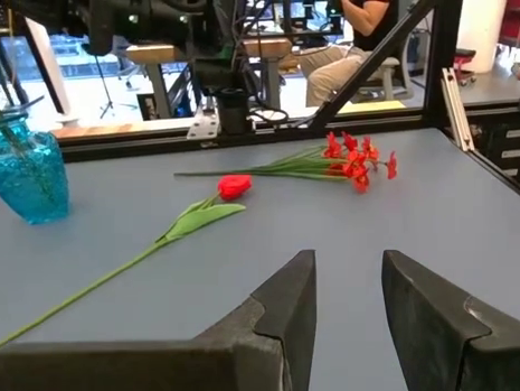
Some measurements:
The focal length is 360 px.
Best lateral move for the gripper to clear the red tulip @ (234, 185): right.
Increasing the gripper's distance from the green stem @ (157, 245) requires a lateral move to the right.
Horizontal side of the broad leaf @ (194, 219) where the fingertips appear: right
In this shot, the vertical image direction of the red tulip @ (234, 185) with respect to the green stem @ (157, 245) is up.
